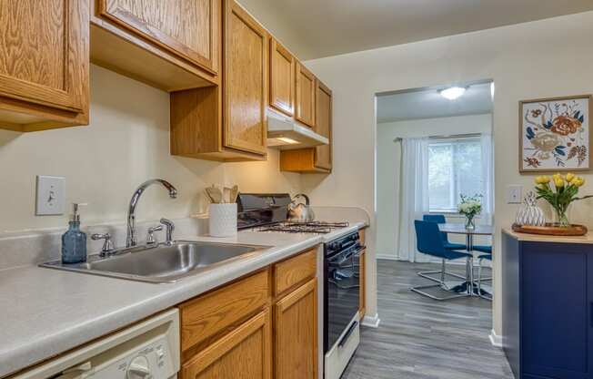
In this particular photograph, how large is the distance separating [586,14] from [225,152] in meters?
2.52

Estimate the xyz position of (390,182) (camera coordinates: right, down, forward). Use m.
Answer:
(1.52, -0.11, 5.39)

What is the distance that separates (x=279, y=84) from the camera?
6.85 ft

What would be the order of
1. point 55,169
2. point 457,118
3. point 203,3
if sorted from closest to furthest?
point 55,169, point 203,3, point 457,118

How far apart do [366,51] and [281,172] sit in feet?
4.03

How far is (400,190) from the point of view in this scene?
5.30 m

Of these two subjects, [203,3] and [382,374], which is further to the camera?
[382,374]

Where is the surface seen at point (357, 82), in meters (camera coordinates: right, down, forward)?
(0.52, -0.90, 2.82)

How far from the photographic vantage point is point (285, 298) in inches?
53.8

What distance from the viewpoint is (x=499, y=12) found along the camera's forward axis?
2.17 metres

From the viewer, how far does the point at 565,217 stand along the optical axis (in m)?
2.07

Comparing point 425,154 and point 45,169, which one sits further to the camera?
point 425,154

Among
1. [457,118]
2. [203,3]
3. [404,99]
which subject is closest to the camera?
[203,3]

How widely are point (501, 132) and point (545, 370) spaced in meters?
1.48

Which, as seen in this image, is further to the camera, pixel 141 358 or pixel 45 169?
pixel 45 169

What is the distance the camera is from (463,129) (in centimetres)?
494

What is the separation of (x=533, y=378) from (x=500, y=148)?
56.1 inches

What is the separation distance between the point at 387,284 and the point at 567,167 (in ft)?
7.36

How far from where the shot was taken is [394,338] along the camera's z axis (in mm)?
2496

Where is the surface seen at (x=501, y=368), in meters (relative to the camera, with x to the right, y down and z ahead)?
(1.28, 1.11, 2.08)

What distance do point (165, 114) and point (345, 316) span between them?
1.52 m

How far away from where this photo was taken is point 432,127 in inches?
202

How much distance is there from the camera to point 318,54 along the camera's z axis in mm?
2846
